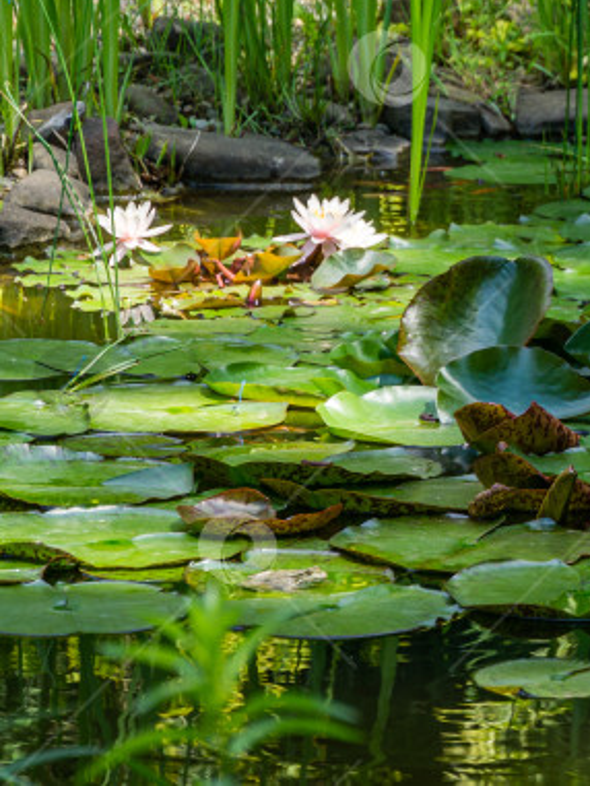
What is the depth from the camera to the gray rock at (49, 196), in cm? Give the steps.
Edges: (9, 189), (93, 206)
Physical size across the line of sight ≈ 9.9 cm
Size in the image = √((93 − 9)² + (206 − 189)²) = 86 px
Focal length ≈ 6030 px
Depth = focal length × physical size / size in the image = 6030 × 9.9 / 86 = 694.2 cm
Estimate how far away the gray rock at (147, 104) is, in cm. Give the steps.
Edges: (123, 99), (178, 114)
Physical size across the line of sight ≈ 8.7 cm
Size in the image = √((178 − 123)² + (114 − 99)²) = 57 px
Depth = focal length × physical size / size in the image = 6030 × 8.7 / 57 = 920.4 cm
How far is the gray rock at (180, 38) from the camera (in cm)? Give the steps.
Edges: (147, 33), (221, 43)
Physical size across the line of sight ≈ 12.5 cm
Size in the image = √((221 − 147)² + (43 − 33)²) = 75 px
Depth = focal length × physical size / size in the image = 6030 × 12.5 / 75 = 1005.0 cm
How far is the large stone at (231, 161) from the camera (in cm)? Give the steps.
Edges: (144, 152), (321, 172)
Physical size across the line of sight ≈ 25.4 cm
Size in the image = √((321 − 144)² + (172 − 152)²) = 178 px
Depth = focal length × physical size / size in the image = 6030 × 25.4 / 178 = 860.5 cm
